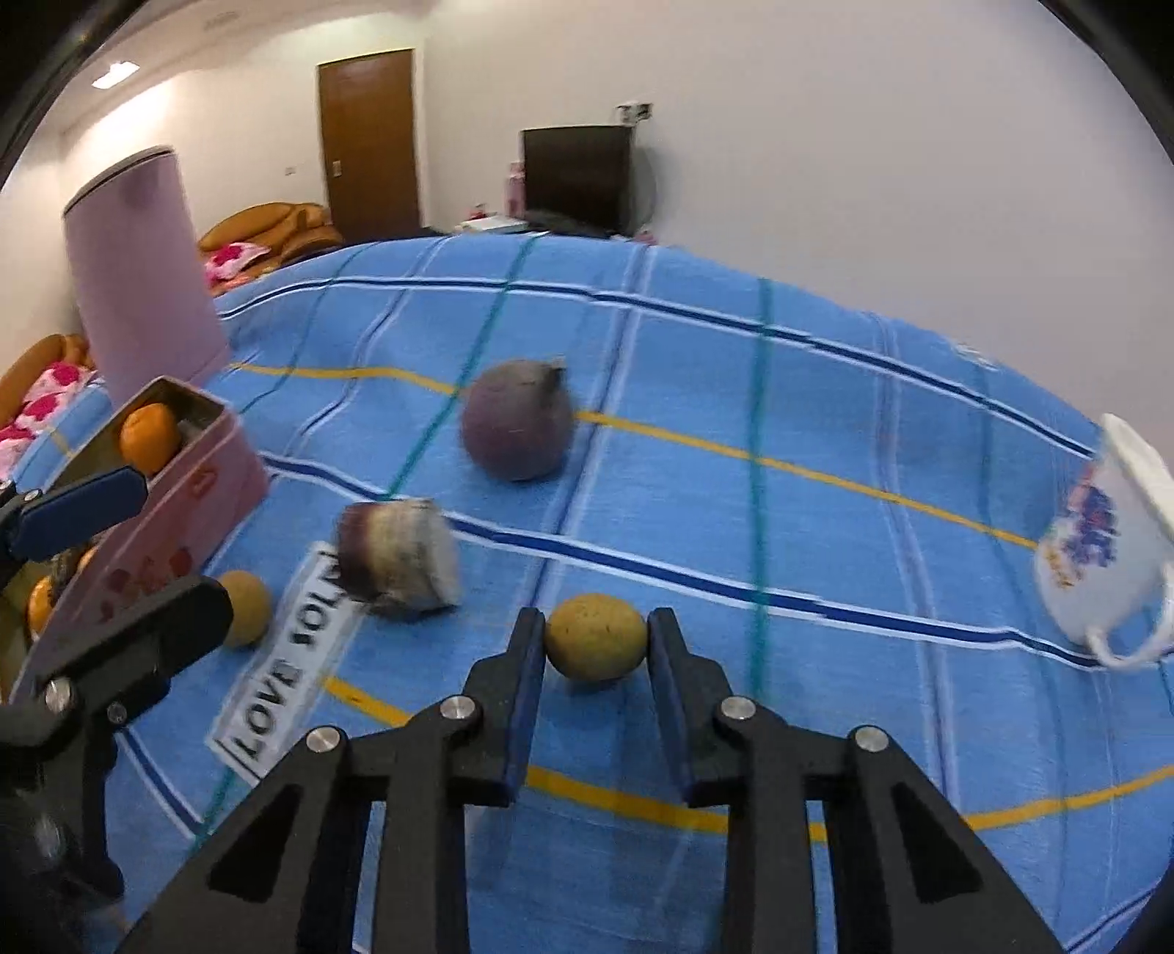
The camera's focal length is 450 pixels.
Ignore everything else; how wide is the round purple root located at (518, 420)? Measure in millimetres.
47 millimetres.
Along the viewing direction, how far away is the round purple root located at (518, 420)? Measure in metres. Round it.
0.17 metres.
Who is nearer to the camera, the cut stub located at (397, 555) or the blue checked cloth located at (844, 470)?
The cut stub.
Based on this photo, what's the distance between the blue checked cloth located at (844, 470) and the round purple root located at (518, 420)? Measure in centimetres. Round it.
16 centimetres.
